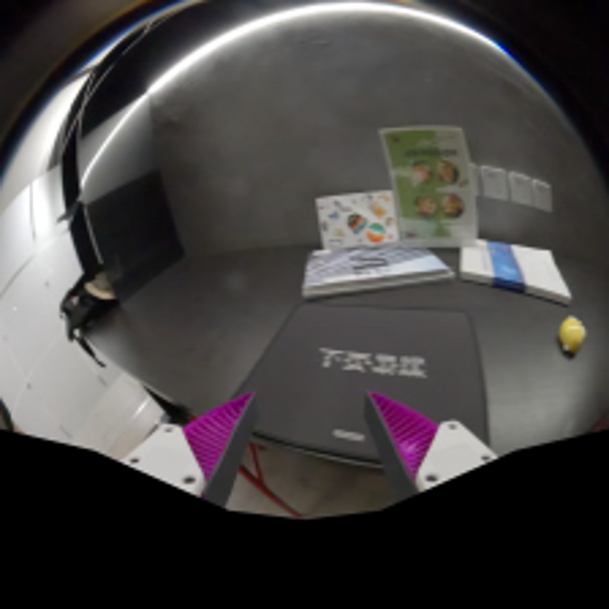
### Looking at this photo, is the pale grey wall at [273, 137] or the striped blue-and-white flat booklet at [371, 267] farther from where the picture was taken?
the pale grey wall

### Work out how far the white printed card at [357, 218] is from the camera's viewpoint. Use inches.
24.0 inches

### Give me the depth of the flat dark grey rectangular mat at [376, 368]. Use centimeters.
27.4 centimeters

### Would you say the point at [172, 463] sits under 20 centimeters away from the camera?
yes

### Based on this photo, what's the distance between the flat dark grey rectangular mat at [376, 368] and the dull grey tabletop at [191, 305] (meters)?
0.445 meters

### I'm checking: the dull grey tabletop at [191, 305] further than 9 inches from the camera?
yes

